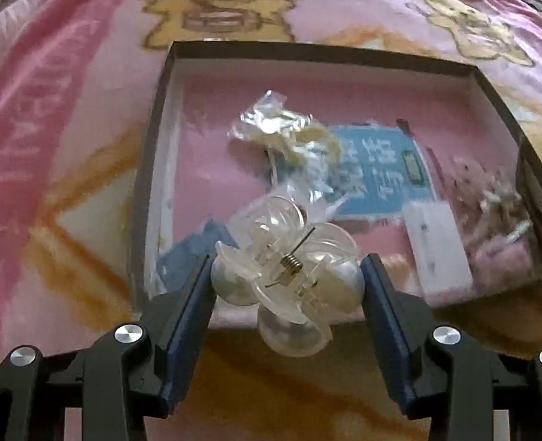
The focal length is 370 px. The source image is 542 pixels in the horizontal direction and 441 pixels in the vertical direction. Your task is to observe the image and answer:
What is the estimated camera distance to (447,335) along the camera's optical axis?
76 millimetres

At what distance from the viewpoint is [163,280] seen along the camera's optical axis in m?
0.181

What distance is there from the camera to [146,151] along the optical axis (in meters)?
0.212

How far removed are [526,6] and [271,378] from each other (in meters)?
0.855

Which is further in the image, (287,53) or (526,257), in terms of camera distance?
(287,53)

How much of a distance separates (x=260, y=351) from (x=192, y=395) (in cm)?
4.4

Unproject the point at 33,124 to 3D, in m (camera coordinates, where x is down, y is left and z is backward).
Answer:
(-0.075, 0.203, -0.259)

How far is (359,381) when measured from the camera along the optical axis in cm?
18.7

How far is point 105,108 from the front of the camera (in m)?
0.275

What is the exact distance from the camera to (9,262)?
19.9cm

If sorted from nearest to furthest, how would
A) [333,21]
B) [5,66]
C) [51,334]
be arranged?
[51,334] < [5,66] < [333,21]

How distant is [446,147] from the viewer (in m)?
0.291

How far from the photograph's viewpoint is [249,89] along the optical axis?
296 mm

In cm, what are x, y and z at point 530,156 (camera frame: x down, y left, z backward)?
(-4.9, -22.2, -25.6)

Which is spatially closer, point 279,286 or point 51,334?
point 279,286

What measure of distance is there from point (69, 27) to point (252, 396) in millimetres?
404

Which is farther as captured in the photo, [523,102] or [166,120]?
[523,102]

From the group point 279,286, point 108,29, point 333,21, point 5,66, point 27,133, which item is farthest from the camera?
point 333,21

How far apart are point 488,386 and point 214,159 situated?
227mm

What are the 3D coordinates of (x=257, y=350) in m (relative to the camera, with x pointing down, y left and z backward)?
(0.071, 0.007, -0.193)

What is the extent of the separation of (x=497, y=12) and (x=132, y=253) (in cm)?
70.7

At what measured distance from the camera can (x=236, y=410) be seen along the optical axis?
174 millimetres

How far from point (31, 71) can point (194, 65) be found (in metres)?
0.174
